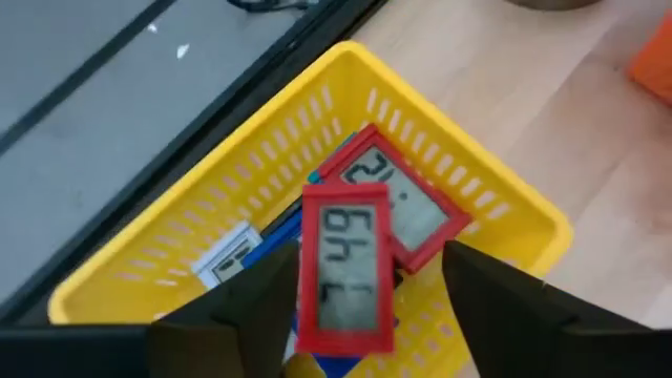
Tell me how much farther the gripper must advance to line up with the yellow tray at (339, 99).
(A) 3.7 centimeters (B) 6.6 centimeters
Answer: (B) 6.6 centimeters
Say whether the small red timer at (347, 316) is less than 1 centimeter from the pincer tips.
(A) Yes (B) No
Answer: (B) No
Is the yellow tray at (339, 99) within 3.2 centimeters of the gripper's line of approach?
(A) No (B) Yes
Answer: (A) No
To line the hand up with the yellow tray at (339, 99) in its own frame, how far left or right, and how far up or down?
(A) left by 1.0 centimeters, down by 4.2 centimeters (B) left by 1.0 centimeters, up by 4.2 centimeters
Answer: (B) left by 1.0 centimeters, up by 4.2 centimeters
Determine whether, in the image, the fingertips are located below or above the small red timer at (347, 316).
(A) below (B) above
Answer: (B) above
